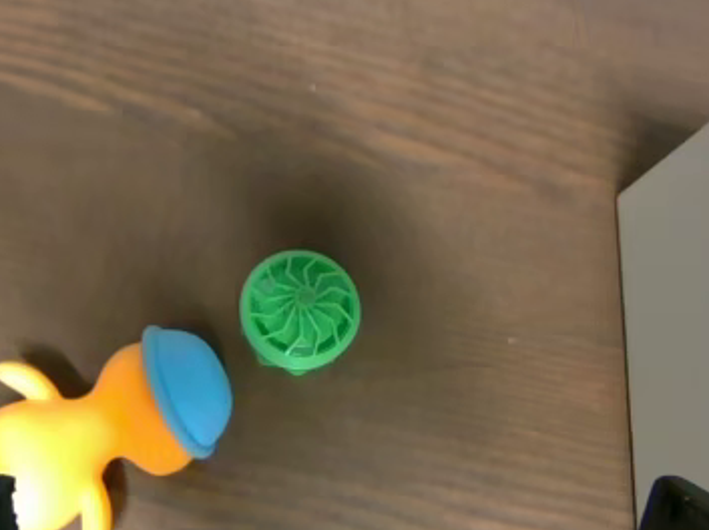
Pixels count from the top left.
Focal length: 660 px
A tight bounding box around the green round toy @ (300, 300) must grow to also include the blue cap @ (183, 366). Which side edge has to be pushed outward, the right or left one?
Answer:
Left
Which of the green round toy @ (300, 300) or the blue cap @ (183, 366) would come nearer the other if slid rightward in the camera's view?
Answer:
The blue cap
